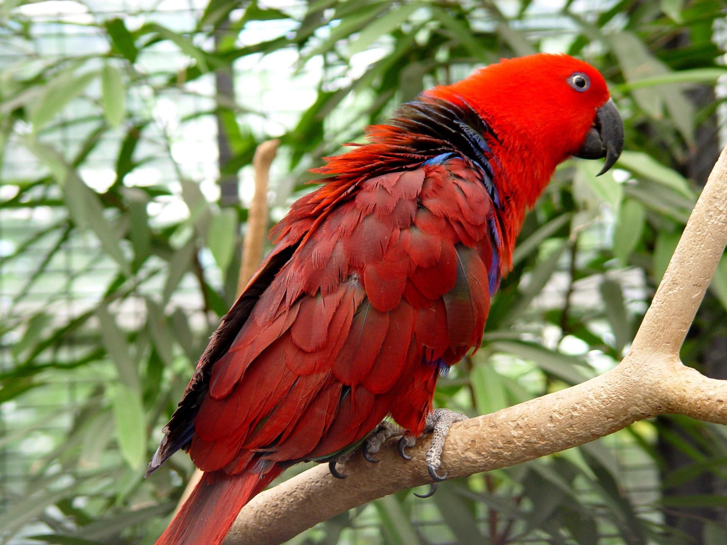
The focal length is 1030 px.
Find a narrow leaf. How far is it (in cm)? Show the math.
Position in the image: (129, 424)
Endpoints: (123, 384), (136, 467)
Apparent size = sqrt((136 - 123)**2 + (467 - 384)**2) = 84 px
Physical size ~ 6.3 cm
Distance from the camera = focal length * physical size / apparent size = 1030 * 6.3 / 84 = 77.2 cm
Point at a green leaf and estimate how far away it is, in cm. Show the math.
Position in the image: (81, 200)
Endpoints: (28, 138), (130, 275)
Apparent size = sqrt((130 - 28)**2 + (275 - 138)**2) = 171 px
Physical size ~ 13.4 cm
Distance from the camera = focal length * physical size / apparent size = 1030 * 13.4 / 171 = 80.7 cm
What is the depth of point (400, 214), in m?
0.606
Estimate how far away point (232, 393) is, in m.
0.594
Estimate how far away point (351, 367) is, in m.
0.589
